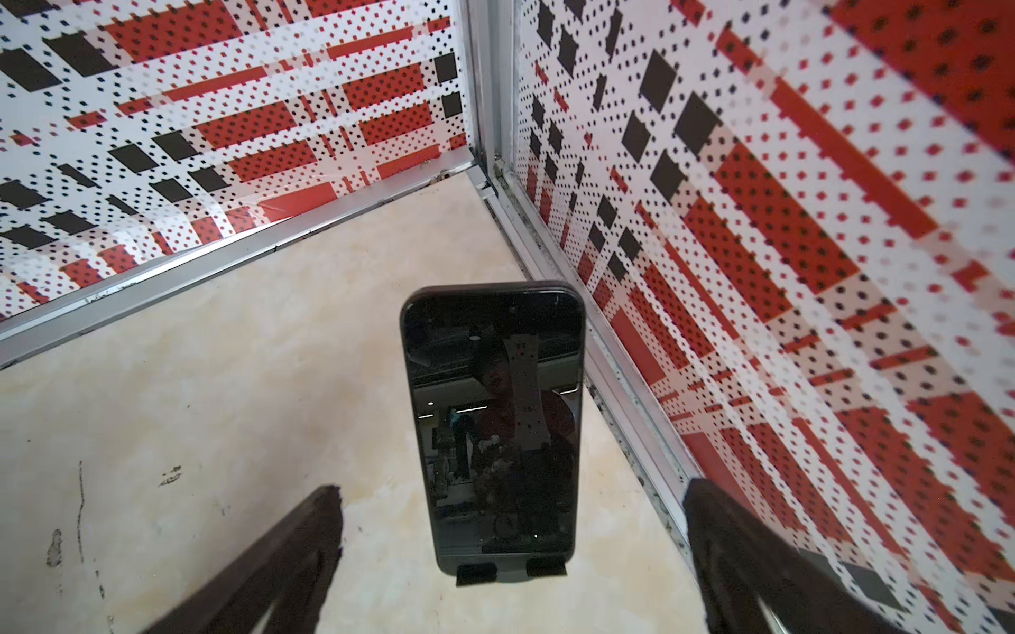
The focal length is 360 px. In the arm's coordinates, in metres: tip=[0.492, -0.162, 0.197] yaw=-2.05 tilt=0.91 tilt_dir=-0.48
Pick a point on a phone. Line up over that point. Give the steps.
Phone: at (495, 423)
Where the gripper would land: (509, 502)
Gap right in the picture: about -0.006 m
Gap up in the picture: about 0.029 m
Picture right, in the arm's axes = (cos(yaw), sin(yaw)) = (cos(-2.05), sin(-2.05)) = (-0.461, -0.887)
Picture up, in the arm's axes = (-sin(yaw), cos(yaw)) = (0.887, -0.461)
Move = gap right * picture right + gap up * picture up = -0.006 * (-0.461, -0.887) + 0.029 * (0.887, -0.461) = (0.028, -0.008) m
Goal = tip + move = (0.492, -0.162) + (0.028, -0.008) = (0.520, -0.170) m
Length of the move = sqrt(0.028^2 + (-0.008)^2) = 0.029 m
Lined up to begin with (within 0.02 m)? 0.029 >= 0.02, so no
